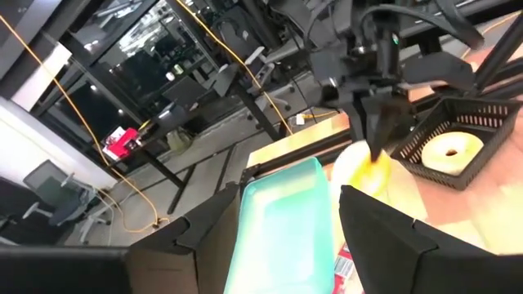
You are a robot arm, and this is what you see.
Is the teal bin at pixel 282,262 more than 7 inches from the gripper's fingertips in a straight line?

Yes

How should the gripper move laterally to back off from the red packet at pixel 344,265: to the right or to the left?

Left

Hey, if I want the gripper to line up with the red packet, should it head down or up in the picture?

Down

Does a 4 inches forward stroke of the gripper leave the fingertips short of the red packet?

Yes

